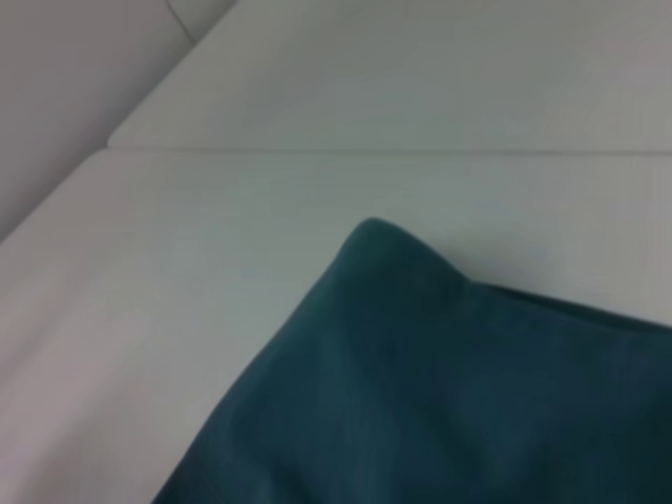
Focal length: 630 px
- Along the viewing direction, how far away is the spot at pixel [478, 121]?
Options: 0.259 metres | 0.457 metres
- 0.457 metres
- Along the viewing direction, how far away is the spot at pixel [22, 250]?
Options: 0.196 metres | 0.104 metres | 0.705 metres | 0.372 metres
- 0.705 metres
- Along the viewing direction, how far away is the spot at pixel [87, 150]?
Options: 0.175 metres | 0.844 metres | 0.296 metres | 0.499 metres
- 0.844 metres
